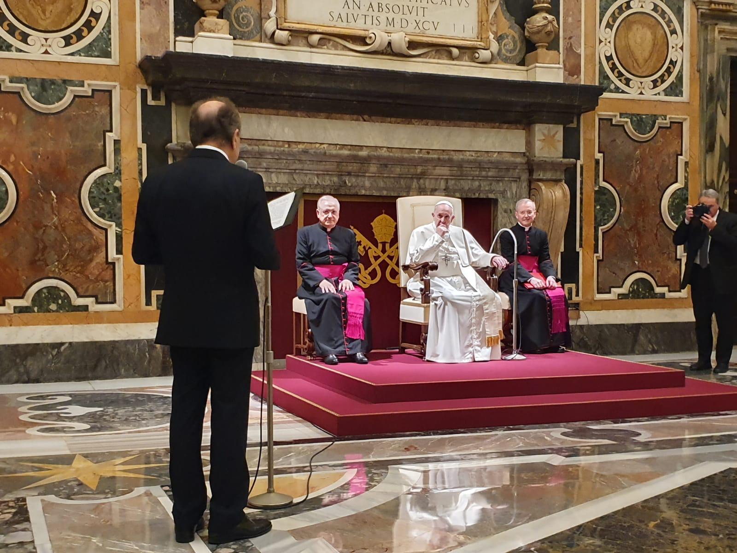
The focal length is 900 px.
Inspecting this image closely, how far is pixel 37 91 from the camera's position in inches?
259

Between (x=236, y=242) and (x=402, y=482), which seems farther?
(x=402, y=482)

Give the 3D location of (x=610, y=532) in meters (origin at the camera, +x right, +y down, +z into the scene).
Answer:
(0.83, 0.88, 3.07)

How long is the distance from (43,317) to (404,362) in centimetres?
271

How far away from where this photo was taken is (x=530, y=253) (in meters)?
7.11

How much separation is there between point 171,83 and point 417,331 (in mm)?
2849

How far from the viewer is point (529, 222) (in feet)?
23.4

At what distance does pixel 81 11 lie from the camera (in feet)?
22.0

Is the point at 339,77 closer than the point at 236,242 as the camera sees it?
No

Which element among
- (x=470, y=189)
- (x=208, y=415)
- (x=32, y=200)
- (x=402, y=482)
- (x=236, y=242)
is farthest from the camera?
(x=470, y=189)

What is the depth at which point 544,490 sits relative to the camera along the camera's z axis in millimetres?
3637

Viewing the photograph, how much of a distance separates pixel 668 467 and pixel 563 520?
1053mm

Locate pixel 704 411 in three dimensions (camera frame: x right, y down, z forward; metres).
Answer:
(2.07, 0.83, 5.54)

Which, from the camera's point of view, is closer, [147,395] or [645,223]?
[147,395]

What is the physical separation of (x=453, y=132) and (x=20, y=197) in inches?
140

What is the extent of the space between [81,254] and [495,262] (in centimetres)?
310

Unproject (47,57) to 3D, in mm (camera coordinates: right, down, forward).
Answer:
(-2371, -1617, 6621)

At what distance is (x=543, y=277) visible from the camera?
716 centimetres

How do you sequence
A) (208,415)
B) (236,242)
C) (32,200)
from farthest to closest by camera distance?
(32,200) > (208,415) > (236,242)

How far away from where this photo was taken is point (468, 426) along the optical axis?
5.00 metres

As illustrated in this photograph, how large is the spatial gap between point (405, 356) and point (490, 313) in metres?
0.76

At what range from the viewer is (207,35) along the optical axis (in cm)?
683

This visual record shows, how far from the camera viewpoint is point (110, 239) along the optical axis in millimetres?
6824
